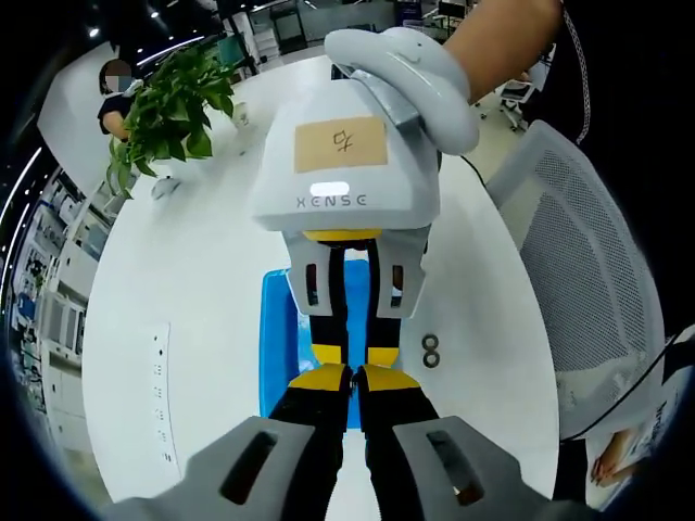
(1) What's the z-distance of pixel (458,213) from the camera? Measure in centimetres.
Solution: 31.5 cm
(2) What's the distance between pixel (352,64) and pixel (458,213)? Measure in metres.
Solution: 0.307 m
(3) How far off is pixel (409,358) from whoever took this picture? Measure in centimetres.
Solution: 23.4 cm
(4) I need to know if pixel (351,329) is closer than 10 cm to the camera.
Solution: nope
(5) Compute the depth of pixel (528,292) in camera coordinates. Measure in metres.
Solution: 0.241 m
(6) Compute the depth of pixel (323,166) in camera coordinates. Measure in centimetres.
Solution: 5.7 cm
